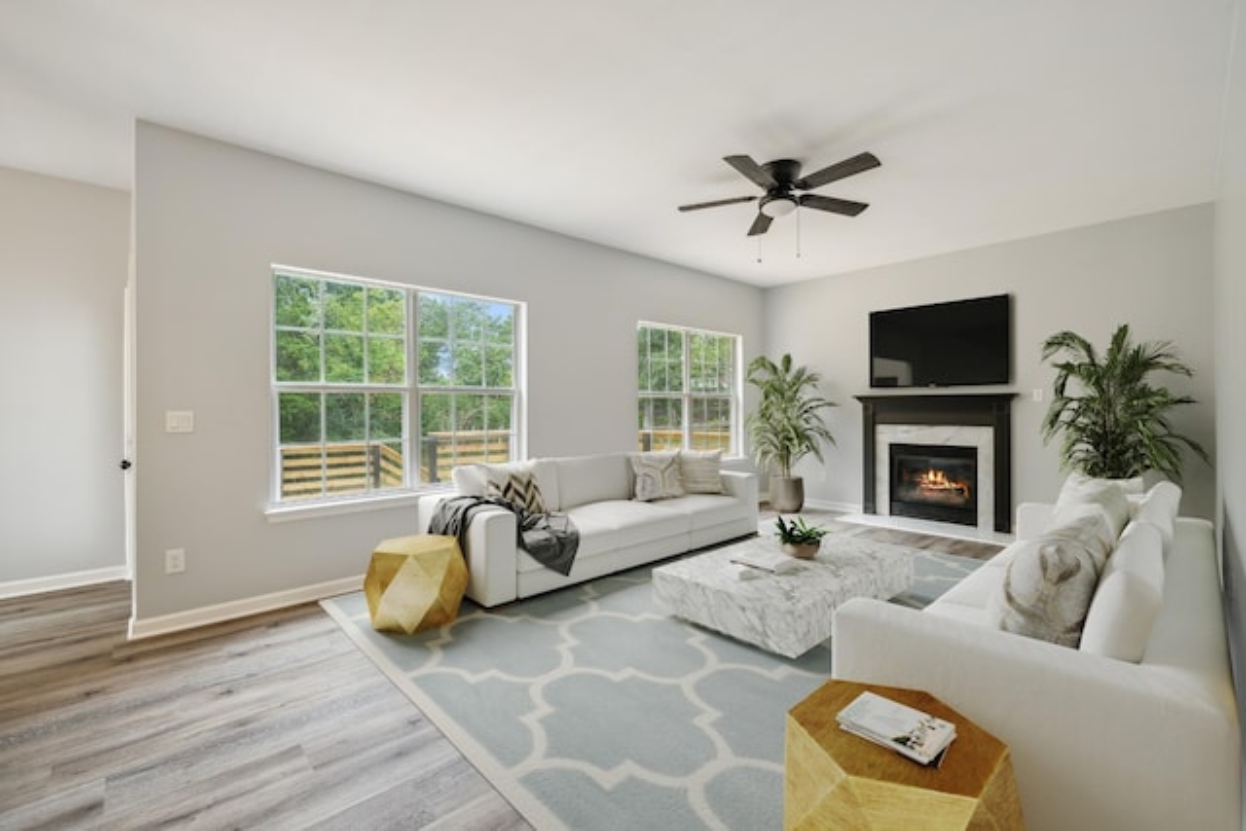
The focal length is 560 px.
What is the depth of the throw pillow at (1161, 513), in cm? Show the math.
Endpoints: (1179, 487), (1165, 556)
Actual span ≈ 29.8 cm
Span in pixels = sqrt((1179 - 1165)^2 + (556 - 487)^2) = 70 px
Distance = focal length * actual span / span in pixels = 560 * 29.8 / 70 = 238.4 cm
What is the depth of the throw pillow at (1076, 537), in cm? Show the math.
Endpoints: (1053, 514), (1115, 547)
Actual span ≈ 21.4 cm
Span in pixels = sqrt((1115 - 1053)^2 + (547 - 514)^2) = 70 px
Distance = focal length * actual span / span in pixels = 560 * 21.4 / 70 = 171.2 cm
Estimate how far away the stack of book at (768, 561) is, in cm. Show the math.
Endpoints: (730, 559), (798, 565)
Actual span ≈ 37.8 cm
Span in pixels = sqrt((798 - 730)^2 + (565 - 559)^2) = 68 px
Distance = focal length * actual span / span in pixels = 560 * 37.8 / 68 = 311.3 cm
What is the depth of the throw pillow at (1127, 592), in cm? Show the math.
Endpoints: (1154, 525), (1106, 658)
Actual span ≈ 32.9 cm
Span in pixels = sqrt((1154 - 1106)^2 + (658 - 525)^2) = 141 px
Distance = focal length * actual span / span in pixels = 560 * 32.9 / 141 = 130.7 cm
